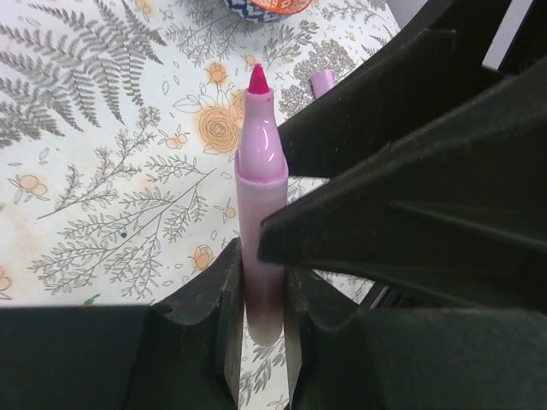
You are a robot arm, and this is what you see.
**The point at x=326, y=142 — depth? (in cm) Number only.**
12.9

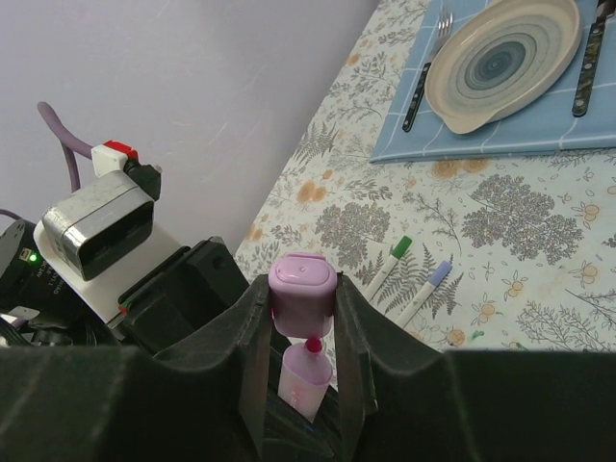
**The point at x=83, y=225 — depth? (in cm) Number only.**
15.9

